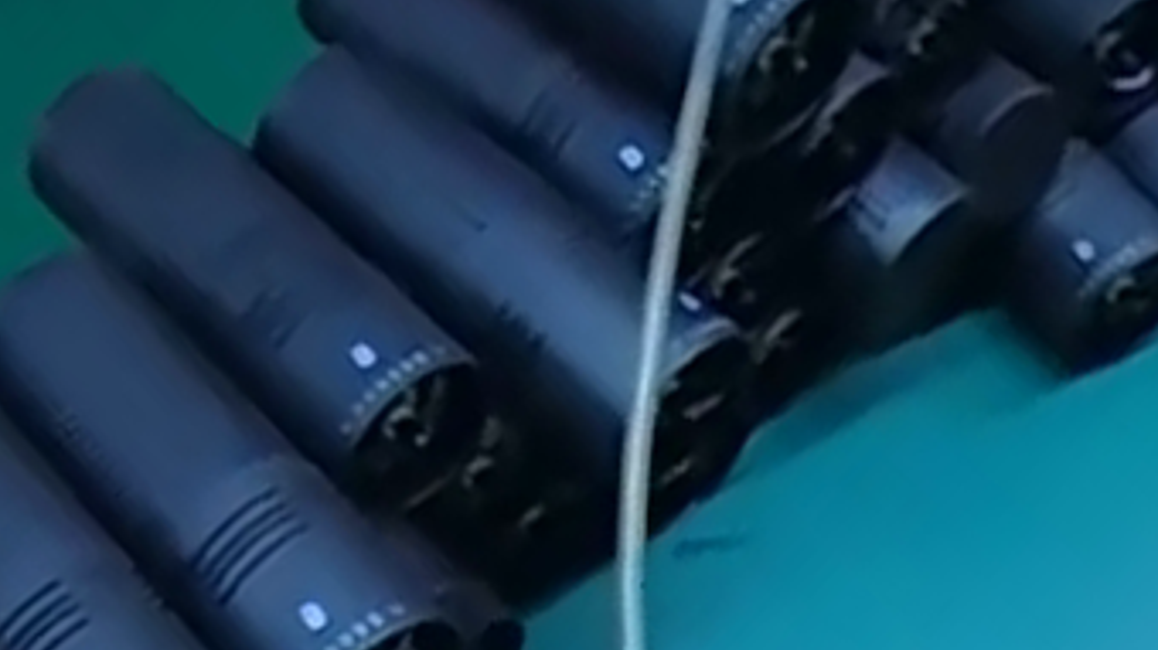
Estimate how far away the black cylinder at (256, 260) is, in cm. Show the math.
Opposite edges: (60, 96), (452, 464)
True span ≈ 15.7 cm
Span in pixels = √((452 - 60)² + (464 - 96)²) = 538 px
Focal length ≈ 2030 px
Distance from the camera = focal length × true span / span in pixels = 2030 × 15.7 / 538 = 59.2 cm
